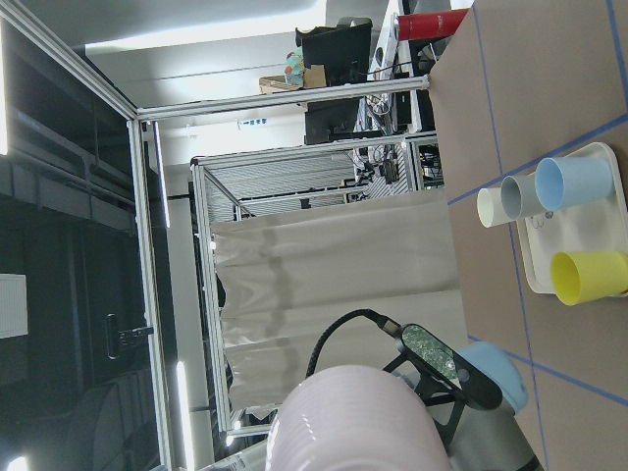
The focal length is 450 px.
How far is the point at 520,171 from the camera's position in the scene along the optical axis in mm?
897

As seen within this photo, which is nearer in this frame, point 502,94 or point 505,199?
point 505,199

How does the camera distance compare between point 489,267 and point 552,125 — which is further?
point 489,267

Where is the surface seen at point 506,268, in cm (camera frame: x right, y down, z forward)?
(42.9, 7.7, 101.7)

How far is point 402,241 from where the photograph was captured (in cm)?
195.9

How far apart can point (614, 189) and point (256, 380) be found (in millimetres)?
1605

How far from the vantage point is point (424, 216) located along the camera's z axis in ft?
6.450

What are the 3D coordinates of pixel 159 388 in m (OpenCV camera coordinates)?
(-0.448, 0.444, 1.307)

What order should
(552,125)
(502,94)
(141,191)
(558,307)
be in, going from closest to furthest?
1. (552,125)
2. (558,307)
3. (502,94)
4. (141,191)

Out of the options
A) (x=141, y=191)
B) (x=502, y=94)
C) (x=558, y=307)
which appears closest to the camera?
(x=558, y=307)

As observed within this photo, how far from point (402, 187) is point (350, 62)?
66.6 cm

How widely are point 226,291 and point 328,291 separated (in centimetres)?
43.5

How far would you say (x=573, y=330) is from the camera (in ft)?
2.560

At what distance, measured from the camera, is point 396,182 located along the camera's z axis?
218.4 cm

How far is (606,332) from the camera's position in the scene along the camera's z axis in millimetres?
690

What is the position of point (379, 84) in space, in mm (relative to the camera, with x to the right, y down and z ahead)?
(195, -454, 1379)

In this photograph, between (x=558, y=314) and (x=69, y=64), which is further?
(x=69, y=64)

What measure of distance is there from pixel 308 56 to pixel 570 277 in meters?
1.768

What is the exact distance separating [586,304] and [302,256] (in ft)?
4.335

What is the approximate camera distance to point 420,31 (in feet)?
4.029

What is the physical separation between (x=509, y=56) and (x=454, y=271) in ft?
3.976

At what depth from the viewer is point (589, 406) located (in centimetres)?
76.0

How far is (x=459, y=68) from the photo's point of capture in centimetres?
114.2
